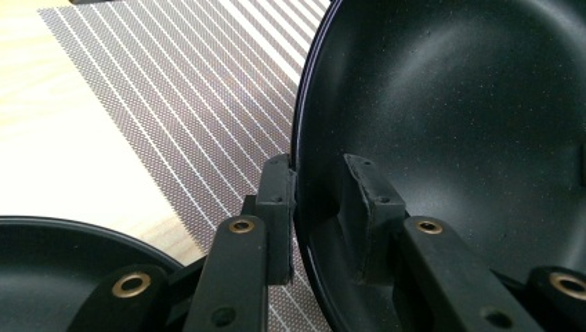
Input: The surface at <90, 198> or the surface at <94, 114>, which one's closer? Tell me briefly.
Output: The surface at <90, 198>, I think.
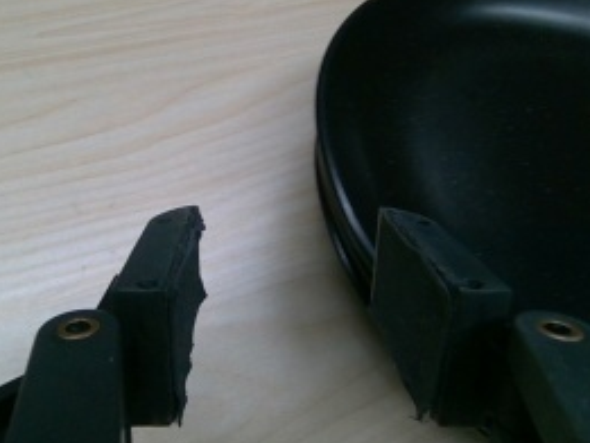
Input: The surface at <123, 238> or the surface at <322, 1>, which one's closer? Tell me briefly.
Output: The surface at <123, 238>, I think.
